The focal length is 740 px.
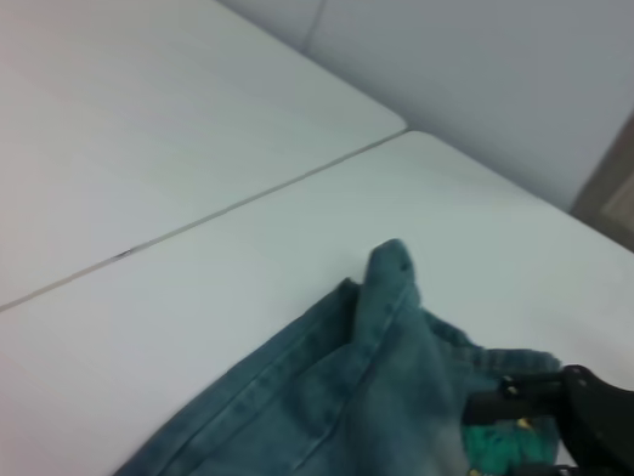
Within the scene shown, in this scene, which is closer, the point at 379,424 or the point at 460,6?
the point at 379,424

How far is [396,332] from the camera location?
0.500 metres

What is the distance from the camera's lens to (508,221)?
0.781 meters

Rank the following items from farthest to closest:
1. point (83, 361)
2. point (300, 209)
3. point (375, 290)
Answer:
point (300, 209) → point (375, 290) → point (83, 361)

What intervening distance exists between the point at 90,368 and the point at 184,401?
60mm

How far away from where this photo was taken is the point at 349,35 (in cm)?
95.3

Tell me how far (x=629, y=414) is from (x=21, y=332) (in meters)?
0.351

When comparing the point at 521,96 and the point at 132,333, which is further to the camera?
the point at 521,96

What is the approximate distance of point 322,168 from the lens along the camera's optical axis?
74.5 cm

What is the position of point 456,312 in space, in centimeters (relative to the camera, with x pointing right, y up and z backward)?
(11.5, -6.2, -61.8)

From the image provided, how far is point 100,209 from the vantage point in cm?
57.3

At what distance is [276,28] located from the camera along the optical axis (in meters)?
1.007

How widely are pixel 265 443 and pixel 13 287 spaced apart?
19.3 centimetres

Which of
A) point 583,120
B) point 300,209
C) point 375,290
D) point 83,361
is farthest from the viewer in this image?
point 583,120

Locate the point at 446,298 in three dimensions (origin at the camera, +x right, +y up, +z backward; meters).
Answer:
(0.109, -0.051, -0.630)

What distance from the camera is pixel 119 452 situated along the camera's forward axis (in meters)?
0.405

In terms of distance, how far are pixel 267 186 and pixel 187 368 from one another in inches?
9.90

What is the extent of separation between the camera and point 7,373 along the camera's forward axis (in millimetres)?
423

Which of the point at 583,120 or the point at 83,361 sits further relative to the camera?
the point at 583,120

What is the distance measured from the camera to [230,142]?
2.382 feet

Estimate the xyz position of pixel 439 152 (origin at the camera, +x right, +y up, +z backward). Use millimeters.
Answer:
(141, 99, -865)

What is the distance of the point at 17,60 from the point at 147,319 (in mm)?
364

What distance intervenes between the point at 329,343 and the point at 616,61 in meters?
0.478
